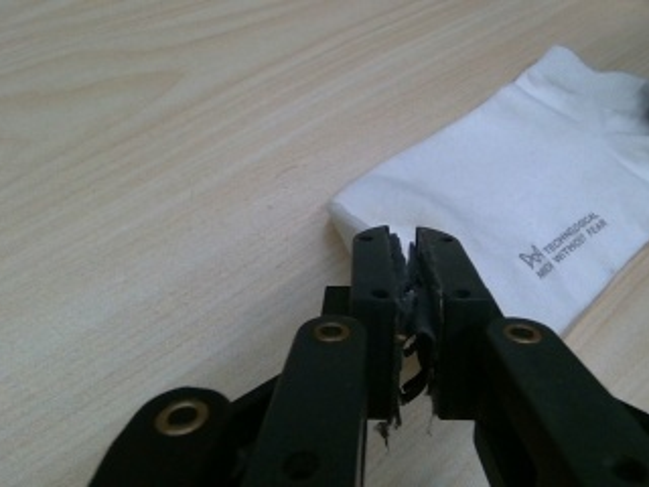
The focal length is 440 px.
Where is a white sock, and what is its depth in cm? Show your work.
Position in the image: (554, 179)
Edges: (476, 109), (609, 276)
Span in the image = sqrt((609 - 476)**2 + (276 - 109)**2) = 213 px
Actual span ~ 8.2 cm
Distance = focal length * actual span / span in the image = 440 * 8.2 / 213 = 16.9 cm
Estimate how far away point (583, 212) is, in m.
0.163
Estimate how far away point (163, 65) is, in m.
0.170
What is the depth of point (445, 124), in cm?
17.8
